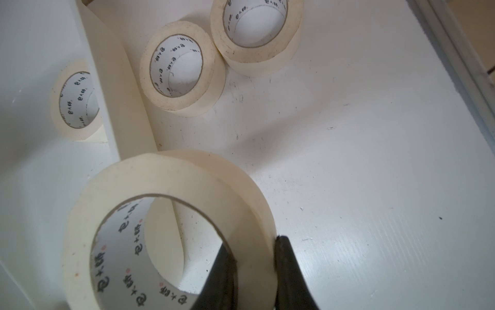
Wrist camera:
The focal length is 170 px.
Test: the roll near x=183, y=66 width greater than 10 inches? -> No.
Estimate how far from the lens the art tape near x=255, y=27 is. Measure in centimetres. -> 24.9 centimetres.
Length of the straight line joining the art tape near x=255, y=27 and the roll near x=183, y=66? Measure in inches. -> 4.8 inches.
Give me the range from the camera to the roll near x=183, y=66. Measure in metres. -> 0.270 metres.
